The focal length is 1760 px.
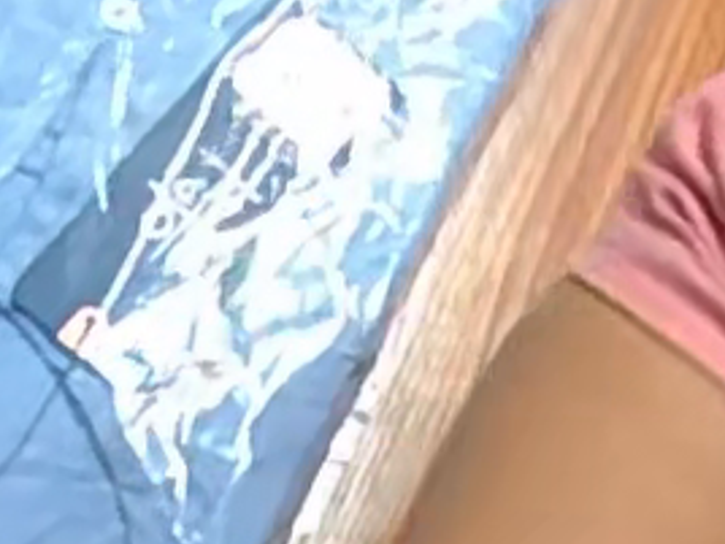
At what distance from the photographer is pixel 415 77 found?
50.7cm

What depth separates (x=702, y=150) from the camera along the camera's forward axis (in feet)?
1.08

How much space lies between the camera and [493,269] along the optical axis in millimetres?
523

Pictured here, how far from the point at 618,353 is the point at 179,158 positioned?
19.8 cm

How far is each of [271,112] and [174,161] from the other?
1.21 inches

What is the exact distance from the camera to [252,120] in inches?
19.22

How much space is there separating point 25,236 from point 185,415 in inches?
2.57

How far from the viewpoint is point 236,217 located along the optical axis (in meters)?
0.48

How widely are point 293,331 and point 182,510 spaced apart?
56mm

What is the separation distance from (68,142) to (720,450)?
23.4cm

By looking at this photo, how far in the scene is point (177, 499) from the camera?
1.509ft

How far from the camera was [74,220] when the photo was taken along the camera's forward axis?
47.4 cm

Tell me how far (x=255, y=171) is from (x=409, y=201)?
0.04 metres

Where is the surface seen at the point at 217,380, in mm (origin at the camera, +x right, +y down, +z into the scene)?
(-38, 29, 466)

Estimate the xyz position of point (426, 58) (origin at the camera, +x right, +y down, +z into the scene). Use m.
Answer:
(0.018, -0.061, 0.512)

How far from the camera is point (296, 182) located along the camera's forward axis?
487mm

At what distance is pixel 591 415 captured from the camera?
30.8cm

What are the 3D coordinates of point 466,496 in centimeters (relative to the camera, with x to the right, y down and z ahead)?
(1.7, 3.8, 30.6)
